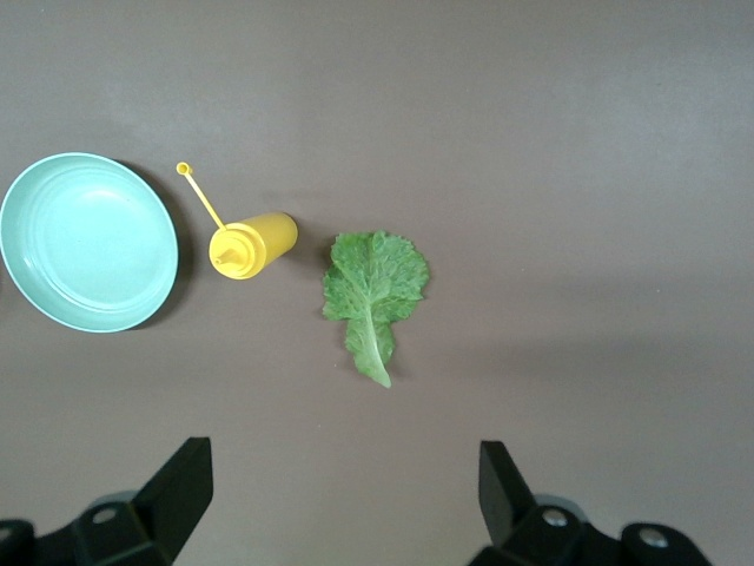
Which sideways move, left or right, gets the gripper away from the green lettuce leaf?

Left.

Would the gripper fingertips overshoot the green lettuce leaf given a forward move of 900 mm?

Yep.

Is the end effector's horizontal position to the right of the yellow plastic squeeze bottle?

Yep.

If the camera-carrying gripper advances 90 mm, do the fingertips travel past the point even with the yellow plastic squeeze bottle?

Nope.

